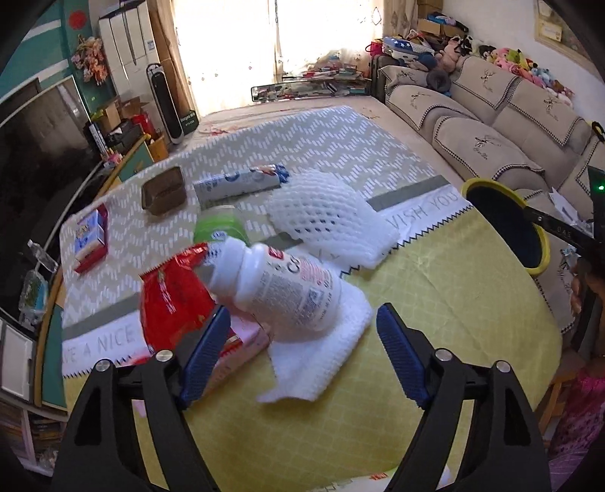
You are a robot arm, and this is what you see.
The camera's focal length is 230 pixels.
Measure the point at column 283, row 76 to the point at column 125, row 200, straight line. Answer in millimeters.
About 2589 millimeters
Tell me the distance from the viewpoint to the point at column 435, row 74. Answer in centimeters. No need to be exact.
About 140 centimeters
